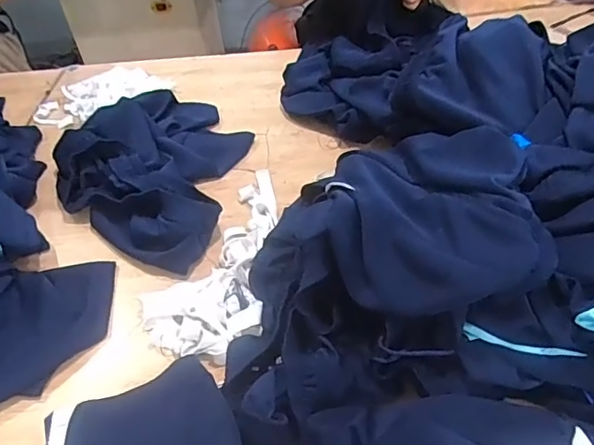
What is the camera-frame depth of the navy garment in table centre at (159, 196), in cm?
84.8
